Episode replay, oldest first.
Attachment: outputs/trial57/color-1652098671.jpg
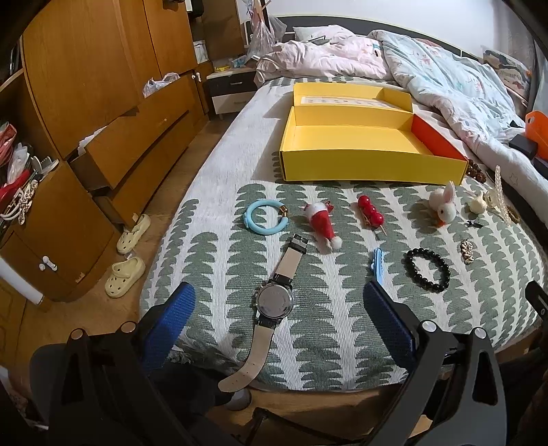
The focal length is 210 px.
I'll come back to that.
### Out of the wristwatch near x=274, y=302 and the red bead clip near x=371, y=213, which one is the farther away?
The red bead clip is deeper.

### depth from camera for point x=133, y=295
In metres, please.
Approximately 0.702 meters.

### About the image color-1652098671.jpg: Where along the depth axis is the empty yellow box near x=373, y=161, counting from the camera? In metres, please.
0.285 meters, roughly.

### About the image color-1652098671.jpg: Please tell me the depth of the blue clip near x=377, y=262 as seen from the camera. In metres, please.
The depth is 0.223 meters.

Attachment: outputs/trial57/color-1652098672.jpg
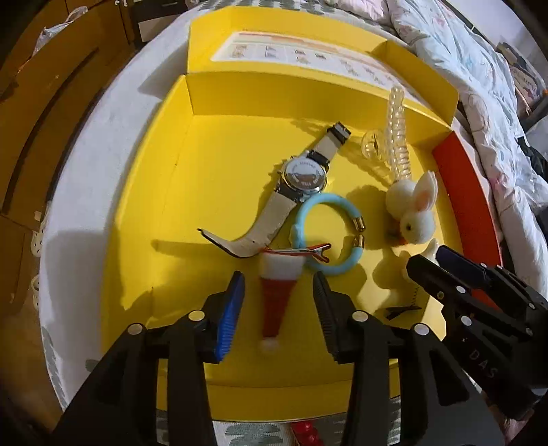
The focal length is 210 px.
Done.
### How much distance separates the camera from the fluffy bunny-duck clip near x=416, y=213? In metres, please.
About 0.131 meters.

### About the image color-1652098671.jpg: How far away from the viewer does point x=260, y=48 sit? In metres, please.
Its depth is about 1.068 meters.

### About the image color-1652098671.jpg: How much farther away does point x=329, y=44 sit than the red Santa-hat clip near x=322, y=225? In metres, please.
Around 0.639 meters, I think.

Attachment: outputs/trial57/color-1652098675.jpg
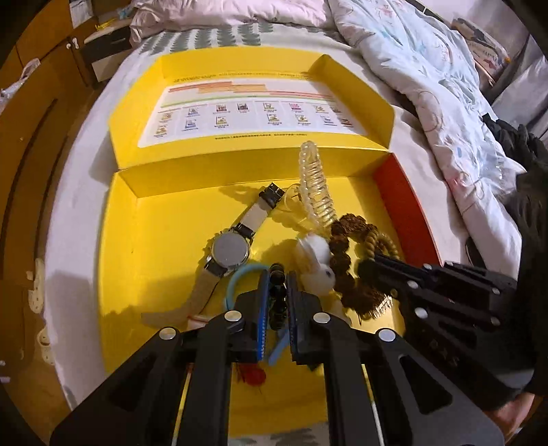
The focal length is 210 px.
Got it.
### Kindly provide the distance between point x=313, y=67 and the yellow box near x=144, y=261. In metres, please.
They're about 0.443 meters apart.

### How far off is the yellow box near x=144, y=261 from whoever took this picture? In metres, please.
0.191 meters or so.

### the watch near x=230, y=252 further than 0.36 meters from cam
No

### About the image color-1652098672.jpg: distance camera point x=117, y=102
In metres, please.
About 0.192 meters from the camera.

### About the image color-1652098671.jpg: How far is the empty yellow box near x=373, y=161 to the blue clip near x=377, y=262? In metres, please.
About 0.154 meters, straight-line.

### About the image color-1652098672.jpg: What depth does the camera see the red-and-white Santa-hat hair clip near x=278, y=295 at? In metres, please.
Around 0.122 meters.

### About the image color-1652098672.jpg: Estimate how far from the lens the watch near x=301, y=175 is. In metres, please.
0.167 meters from the camera.

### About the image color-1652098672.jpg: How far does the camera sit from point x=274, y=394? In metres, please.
Point x=274, y=394 sits about 0.108 meters away.

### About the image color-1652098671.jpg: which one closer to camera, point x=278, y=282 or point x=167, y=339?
The closer one is point x=167, y=339.

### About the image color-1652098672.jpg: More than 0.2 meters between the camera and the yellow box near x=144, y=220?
No

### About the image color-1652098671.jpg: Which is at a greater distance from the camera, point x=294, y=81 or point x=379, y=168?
It would be point x=294, y=81.

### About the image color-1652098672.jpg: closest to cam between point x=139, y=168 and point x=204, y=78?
Point x=139, y=168 sits closer.

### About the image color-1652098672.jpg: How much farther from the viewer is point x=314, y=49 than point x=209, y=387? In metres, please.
Roughly 0.108 meters.

